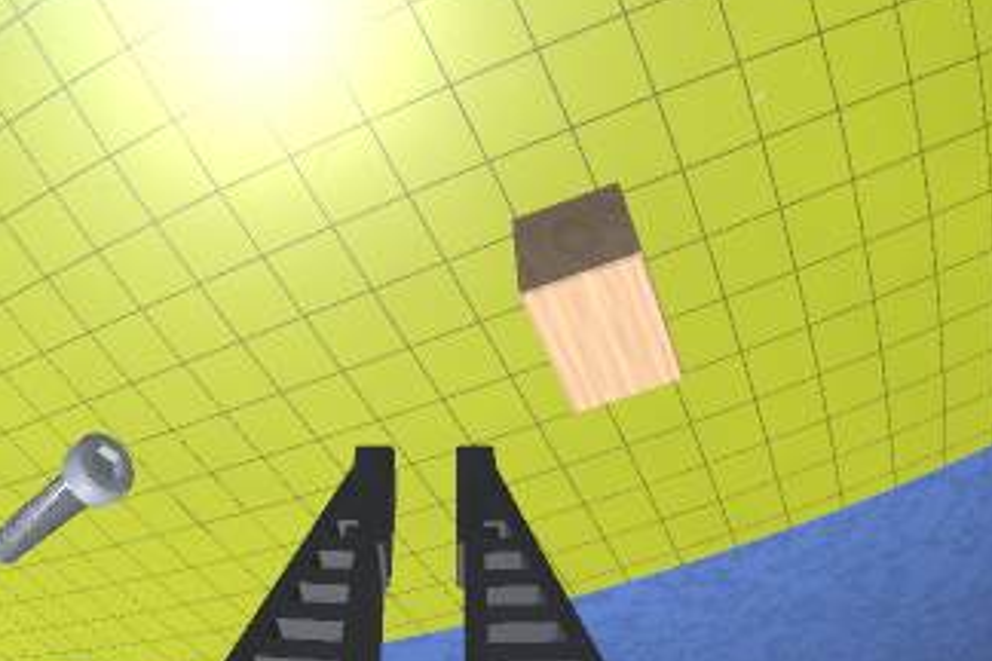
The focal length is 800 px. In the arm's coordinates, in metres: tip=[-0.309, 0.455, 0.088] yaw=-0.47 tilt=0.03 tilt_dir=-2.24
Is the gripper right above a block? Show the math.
Block: pixel (595, 298)
Where the gripper would land: (438, 227)
Offset right in the image ≈ 0.038 m
Offset up in the image ≈ 0.002 m
Image right, in the arm's axes = (cos(yaw), sin(yaw)) = (cos(-0.47), sin(-0.47)) = (0.892, -0.453)
Image up, in the arm's axes = (-sin(yaw), cos(yaw)) = (0.453, 0.892)
Move = offset right * image right + offset up * image up = 0.038 * (0.892, -0.453) + 0.002 * (0.453, 0.892) = (0.035, -0.015) m
Goal = tip + move = (-0.309, 0.455) + (0.035, -0.015) = (-0.274, 0.440) m
Distance to move = sqrt(0.035^2 + (-0.015)^2) = 0.038 m
Lined up (within 0.02 m)? 0.038 >= 0.02, so no
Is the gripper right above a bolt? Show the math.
Bolt: pixel (87, 478)
Where the gripper would land: (438, 227)
Offset right in the image ≈ -0.121 m
Offset up in the image ≈ -0.085 m
Image right, in the arm's axes = (cos(yaw), sin(yaw)) = (cos(-0.47), sin(-0.47)) = (0.892, -0.453)
Image up, in the arm's axes = (-sin(yaw), cos(yaw)) = (0.453, 0.892)
Move = offset right * image right + offset up * image up = -0.121 * (0.892, -0.453) + (-0.085) * (0.453, 0.892) = (-0.146, -0.021) m
Goal = tip + move = (-0.309, 0.455) + (-0.146, -0.021) = (-0.455, 0.434) m
Distance to move = sqrt((-0.146)^2 + (-0.021)^2) = 0.148 m
Lined up (within 0.02 m)? 0.148 >= 0.02, so no
